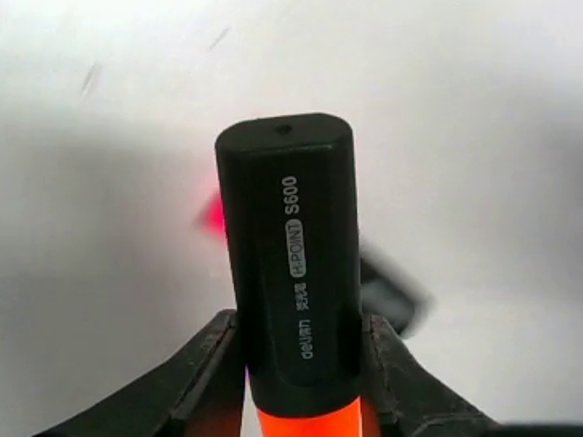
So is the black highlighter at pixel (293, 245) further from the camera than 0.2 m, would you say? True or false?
false

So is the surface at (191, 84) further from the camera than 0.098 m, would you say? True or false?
true

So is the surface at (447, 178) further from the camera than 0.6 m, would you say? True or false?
false

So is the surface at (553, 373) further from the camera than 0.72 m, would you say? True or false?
false

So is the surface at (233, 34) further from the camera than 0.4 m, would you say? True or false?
false

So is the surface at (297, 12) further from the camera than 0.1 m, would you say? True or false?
true

